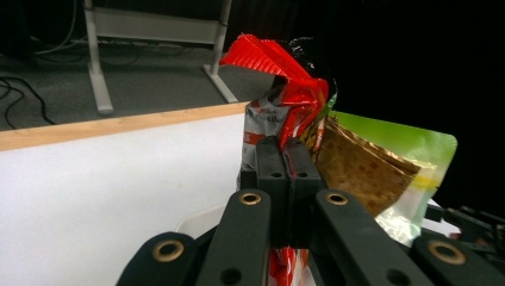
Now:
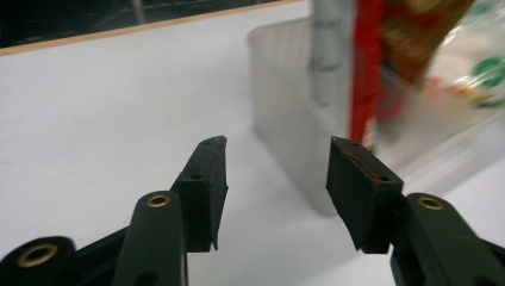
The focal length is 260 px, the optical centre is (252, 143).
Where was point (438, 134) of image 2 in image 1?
out of view
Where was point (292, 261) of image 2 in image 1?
out of view
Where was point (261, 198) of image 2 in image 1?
out of view
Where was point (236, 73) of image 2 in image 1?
[172, 204]
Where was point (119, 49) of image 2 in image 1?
[53, 163]
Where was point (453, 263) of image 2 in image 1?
on the gripper
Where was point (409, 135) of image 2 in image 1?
out of view
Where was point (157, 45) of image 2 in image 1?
[96, 161]
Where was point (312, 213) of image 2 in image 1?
out of view
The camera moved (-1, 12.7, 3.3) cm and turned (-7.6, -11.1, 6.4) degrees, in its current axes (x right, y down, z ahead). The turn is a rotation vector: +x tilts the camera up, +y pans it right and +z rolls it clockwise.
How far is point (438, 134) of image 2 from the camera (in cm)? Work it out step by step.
In image 1: out of view, so can't triangulate
Depth: about 21.0 cm
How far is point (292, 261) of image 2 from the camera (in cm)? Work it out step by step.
In image 1: out of view, so can't triangulate
Depth: about 18.3 cm
